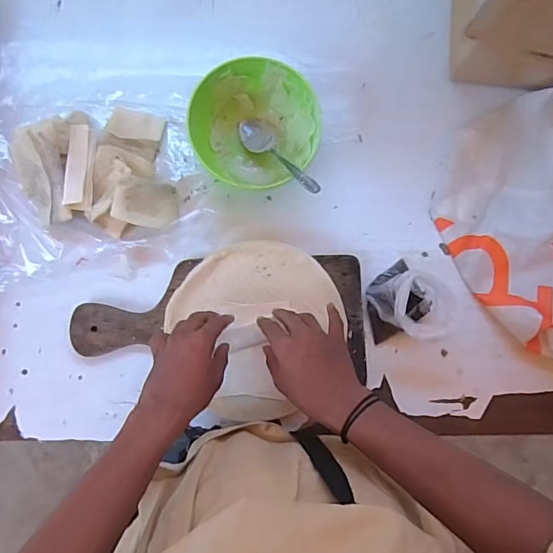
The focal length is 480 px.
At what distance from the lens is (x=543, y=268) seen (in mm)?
590

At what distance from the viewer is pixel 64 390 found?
1.876 ft

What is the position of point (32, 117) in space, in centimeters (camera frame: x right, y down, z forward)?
(-29.7, -19.3, 58.8)

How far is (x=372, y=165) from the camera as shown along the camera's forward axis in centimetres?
63.0

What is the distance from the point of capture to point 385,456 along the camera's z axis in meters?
0.416

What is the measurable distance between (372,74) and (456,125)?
12.8 centimetres

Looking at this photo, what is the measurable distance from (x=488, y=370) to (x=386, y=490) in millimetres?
238

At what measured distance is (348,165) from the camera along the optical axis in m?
0.626

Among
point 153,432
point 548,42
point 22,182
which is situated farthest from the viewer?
point 22,182

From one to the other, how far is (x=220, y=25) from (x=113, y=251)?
327 millimetres

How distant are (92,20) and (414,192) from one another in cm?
46.6

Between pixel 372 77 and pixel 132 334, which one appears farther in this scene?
pixel 372 77

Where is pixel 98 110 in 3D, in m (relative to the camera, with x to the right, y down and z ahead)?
(-0.224, -0.208, 0.609)

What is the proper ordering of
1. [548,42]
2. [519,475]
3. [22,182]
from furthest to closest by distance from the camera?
1. [519,475]
2. [22,182]
3. [548,42]

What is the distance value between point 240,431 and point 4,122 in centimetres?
46.4

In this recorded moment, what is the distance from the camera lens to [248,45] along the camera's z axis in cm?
64.0

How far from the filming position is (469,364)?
59.4 cm

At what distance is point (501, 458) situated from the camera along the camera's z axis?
133.0cm

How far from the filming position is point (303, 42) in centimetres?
64.9

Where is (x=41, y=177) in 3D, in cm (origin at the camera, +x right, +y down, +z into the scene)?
(-27.2, -11.4, 55.9)

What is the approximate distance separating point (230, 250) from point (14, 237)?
0.264 m

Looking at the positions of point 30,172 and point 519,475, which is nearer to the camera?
point 30,172

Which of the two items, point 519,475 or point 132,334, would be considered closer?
point 132,334
